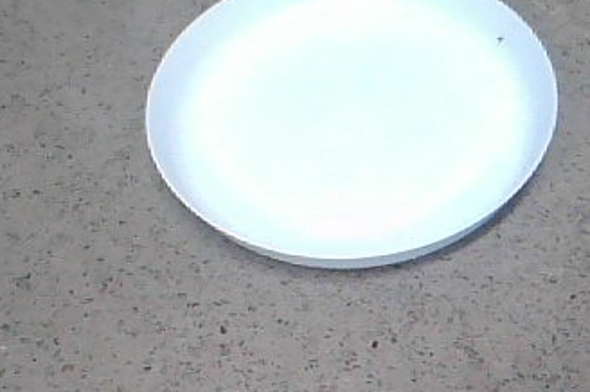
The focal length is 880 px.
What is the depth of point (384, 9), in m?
0.44
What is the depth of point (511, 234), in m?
0.37
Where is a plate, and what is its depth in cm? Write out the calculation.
Pixel: (346, 115)
Edges: (146, 115), (554, 115)
Size in the image = 554 − 146 = 408 px
Actual size ≈ 18.1 cm
Depth = focal length × actual size ÷ size in the image = 880 × 18.1 ÷ 408 = 39.0 cm
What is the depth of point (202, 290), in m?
0.37
